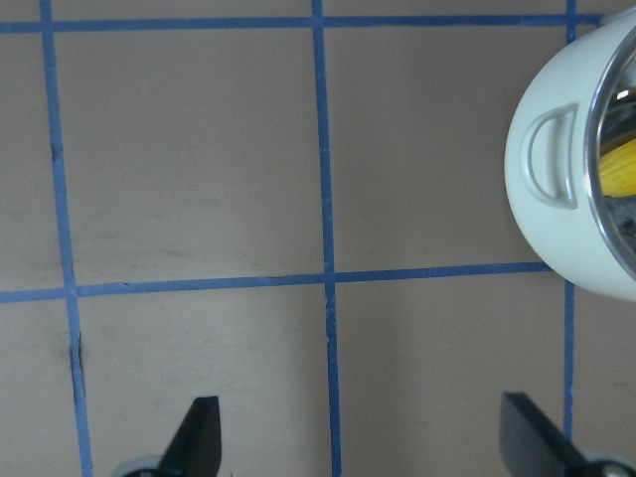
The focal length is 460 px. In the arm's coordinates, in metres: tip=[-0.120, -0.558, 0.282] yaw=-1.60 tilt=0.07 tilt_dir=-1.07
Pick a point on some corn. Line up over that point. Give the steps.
Corn: at (617, 166)
Where the gripper would land: (316, 279)
Offset right in the picture ≈ 0.246 m
Offset up in the picture ≈ 0.101 m
Picture right, in the arm's axes = (cos(yaw), sin(yaw)) = (cos(-1.60), sin(-1.60)) = (-0.029, -1.000)
Picture up, in the arm's axes = (-sin(yaw), cos(yaw)) = (1.000, -0.029)
Move = offset right × picture right + offset up × picture up = 0.246 × (-0.029, -1.000) + 0.101 × (1.000, -0.029) = (0.094, -0.249) m
Target = tip + move = (-0.120, -0.558) + (0.094, -0.249) = (-0.026, -0.807) m
Distance to move = √(0.094² + (-0.249)²) = 0.266 m
Lined up already (within 0.02 m)? 0.266 ≥ 0.02, so no
